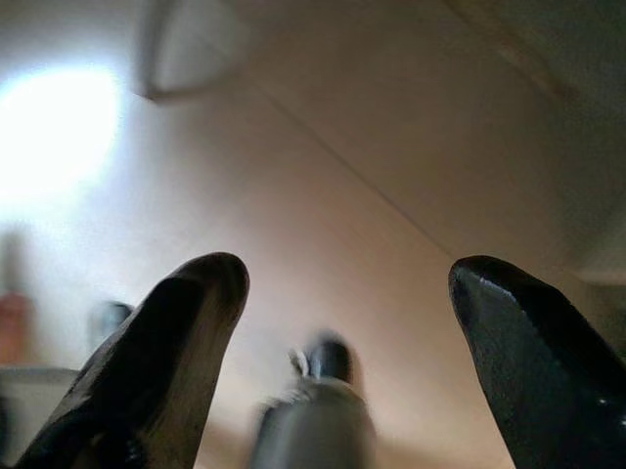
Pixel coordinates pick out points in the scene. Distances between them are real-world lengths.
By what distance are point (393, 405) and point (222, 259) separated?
61.2 centimetres

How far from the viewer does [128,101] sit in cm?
68.2

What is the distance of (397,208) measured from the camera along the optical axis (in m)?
0.65

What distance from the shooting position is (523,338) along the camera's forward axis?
0.224 feet

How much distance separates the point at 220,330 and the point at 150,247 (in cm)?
62.3

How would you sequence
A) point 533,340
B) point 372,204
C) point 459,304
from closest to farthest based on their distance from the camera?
point 533,340 → point 459,304 → point 372,204

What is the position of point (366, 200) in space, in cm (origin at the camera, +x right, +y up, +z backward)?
(8.8, 4.3, -65.2)

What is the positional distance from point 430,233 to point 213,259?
591mm

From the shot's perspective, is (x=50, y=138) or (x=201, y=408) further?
(x=50, y=138)

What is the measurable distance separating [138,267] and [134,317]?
25.14 inches

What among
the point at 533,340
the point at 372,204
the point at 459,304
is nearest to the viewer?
the point at 533,340

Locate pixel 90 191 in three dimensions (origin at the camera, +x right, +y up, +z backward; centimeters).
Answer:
(-37.9, 5.9, -66.7)

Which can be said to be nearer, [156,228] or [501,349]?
[501,349]

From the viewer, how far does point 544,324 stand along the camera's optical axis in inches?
2.57

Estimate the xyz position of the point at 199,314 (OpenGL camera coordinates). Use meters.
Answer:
(-0.020, -0.016, -0.071)

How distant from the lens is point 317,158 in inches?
26.14

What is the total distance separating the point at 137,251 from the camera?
65.5cm

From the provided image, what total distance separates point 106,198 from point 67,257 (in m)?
0.12

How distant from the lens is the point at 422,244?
0.64m

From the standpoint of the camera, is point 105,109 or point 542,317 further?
point 105,109

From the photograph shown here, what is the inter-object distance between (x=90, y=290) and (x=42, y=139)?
27.8cm

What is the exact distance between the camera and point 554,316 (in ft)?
0.22

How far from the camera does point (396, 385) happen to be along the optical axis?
0.62 m
